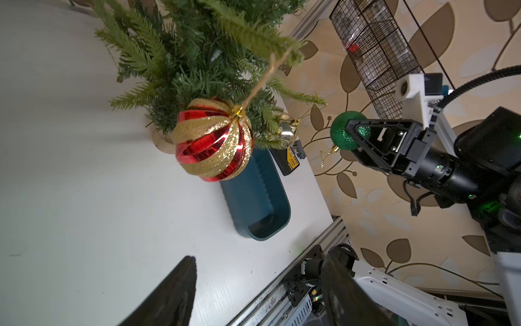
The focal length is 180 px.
1. Of the larger red-and-gold striped ball seen at 212,138 and the green glittery ball seen at 342,139, how many sit further left in the photo than the green glittery ball seen at 342,139: none or one?
One
2. If someone wrongly assumed the green glittery ball seen at 342,139 and the larger red-and-gold striped ball seen at 212,138 were equally far from the camera, would they overestimate or underestimate how big the larger red-and-gold striped ball seen at 212,138 is compared with the green glittery ball seen at 342,139?
Overestimate
3. Suppose a depth sensor's output is colored so far things are bright and near things are dark. Which of the larger red-and-gold striped ball seen at 212,138 or the green glittery ball seen at 342,139 shows up brighter?
The green glittery ball
4. A person stands opposite the camera, facing it. Is 'reach right from the larger red-and-gold striped ball seen at 212,138' the right advice for getting the green glittery ball seen at 342,139?
No
